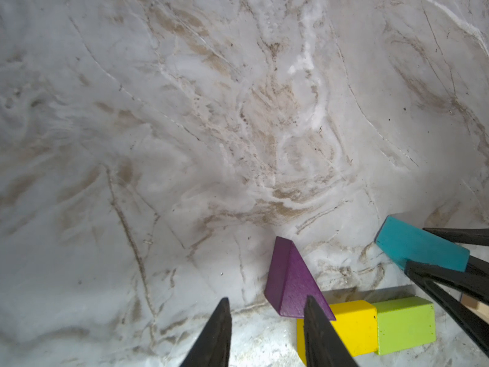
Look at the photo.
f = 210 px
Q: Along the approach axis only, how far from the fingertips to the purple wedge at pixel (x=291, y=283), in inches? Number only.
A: 0.9
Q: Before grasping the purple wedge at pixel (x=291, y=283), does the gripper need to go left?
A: nope
